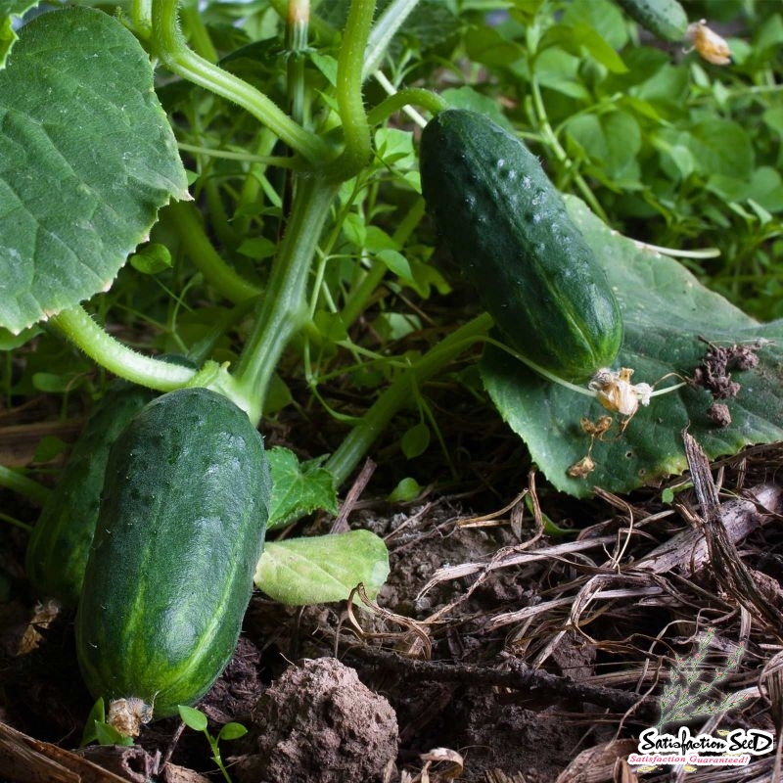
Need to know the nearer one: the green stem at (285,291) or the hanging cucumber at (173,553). The hanging cucumber.
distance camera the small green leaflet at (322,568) 504 mm.
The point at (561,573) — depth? 520 mm.
